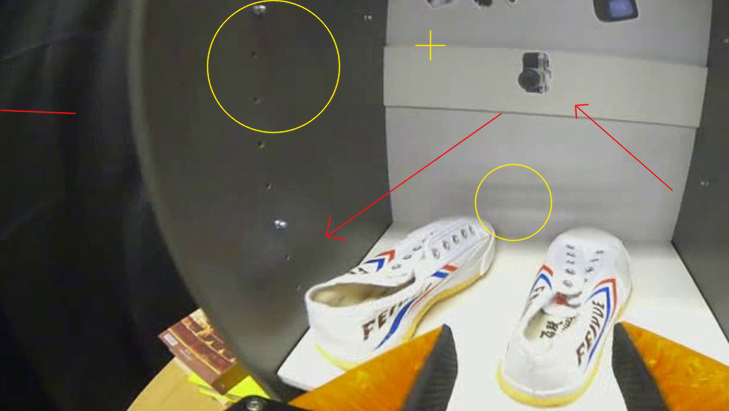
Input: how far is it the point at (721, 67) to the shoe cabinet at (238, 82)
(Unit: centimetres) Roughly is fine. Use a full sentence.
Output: The vector from the point at (721, 67) to the shoe cabinet at (238, 82) has a length of 39 cm.
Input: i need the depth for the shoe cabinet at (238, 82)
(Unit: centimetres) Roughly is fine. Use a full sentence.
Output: From the look of it, the shoe cabinet at (238, 82) is 22 cm from the camera.
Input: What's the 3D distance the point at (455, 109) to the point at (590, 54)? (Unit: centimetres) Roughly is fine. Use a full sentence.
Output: The real-world distance between the point at (455, 109) and the point at (590, 54) is approximately 15 cm.
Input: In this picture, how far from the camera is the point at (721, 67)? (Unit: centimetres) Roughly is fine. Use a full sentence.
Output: From where the picture was taken, the point at (721, 67) is about 22 cm away.
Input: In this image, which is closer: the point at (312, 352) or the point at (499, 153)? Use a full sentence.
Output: In this photo, of the point at (312, 352) and the point at (499, 153), the one closer to the camera is the point at (312, 352).
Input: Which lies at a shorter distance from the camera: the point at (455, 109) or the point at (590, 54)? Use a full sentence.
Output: Of the point at (455, 109) and the point at (590, 54), the lower depth value goes to the point at (590, 54).
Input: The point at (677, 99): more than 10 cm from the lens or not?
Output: Yes
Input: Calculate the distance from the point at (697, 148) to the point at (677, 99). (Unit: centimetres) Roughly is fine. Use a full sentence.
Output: The point at (697, 148) and the point at (677, 99) sit about 6 cm from each other.
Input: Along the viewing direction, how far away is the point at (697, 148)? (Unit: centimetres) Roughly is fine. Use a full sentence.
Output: From the look of it, the point at (697, 148) is 28 cm from the camera.
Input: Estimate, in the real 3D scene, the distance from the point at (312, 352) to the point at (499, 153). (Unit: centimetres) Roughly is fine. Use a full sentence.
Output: A straight line from the point at (312, 352) to the point at (499, 153) would be 29 cm long.
